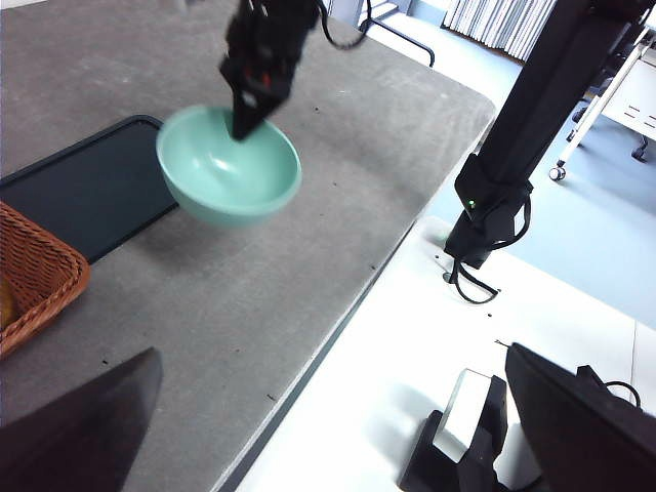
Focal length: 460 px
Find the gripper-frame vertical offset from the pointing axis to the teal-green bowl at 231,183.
4.4 cm down
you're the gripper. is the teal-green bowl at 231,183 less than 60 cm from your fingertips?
yes
